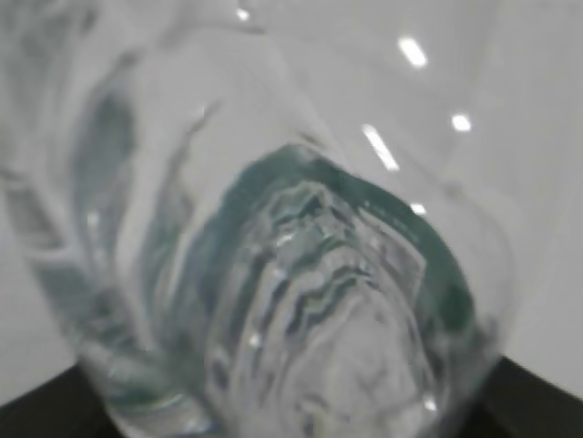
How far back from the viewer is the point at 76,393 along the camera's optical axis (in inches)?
2.70

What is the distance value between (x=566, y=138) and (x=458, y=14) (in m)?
0.120

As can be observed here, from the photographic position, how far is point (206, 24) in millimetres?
338

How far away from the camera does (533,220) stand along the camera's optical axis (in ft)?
1.050

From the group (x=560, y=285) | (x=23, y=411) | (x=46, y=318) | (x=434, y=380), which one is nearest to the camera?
(x=23, y=411)

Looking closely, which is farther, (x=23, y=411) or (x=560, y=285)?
(x=560, y=285)

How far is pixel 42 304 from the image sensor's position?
204 mm

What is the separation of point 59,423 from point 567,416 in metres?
0.069

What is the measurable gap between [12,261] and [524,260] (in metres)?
0.313

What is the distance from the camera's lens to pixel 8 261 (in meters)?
0.198

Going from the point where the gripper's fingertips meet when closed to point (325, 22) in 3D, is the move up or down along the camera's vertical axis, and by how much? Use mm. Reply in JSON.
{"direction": "up", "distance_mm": 166}

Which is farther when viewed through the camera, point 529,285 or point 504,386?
point 529,285

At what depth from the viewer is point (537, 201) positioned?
1.053ft

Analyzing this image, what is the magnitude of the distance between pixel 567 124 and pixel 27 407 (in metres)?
0.362

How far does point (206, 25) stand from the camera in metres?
0.338

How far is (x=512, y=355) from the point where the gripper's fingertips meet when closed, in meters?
0.273

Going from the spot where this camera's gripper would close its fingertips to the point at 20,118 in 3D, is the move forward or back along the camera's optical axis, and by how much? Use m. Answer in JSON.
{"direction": "forward", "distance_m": 0.136}

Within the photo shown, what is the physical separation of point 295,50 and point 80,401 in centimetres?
30.8

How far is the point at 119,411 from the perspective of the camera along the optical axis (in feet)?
0.219

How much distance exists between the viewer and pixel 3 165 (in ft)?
0.777

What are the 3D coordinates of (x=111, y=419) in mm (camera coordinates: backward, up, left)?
(-63, -30, 26)

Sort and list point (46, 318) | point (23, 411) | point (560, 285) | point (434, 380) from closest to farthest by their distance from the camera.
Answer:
point (23, 411) → point (434, 380) → point (46, 318) → point (560, 285)

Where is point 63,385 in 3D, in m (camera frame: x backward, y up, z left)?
(-0.071, -0.029, 0.036)

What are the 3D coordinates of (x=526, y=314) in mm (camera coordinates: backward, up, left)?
(-325, -80, -168)

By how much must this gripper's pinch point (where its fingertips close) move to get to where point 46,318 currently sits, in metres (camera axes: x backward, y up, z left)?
(-0.083, -0.027, 0.111)
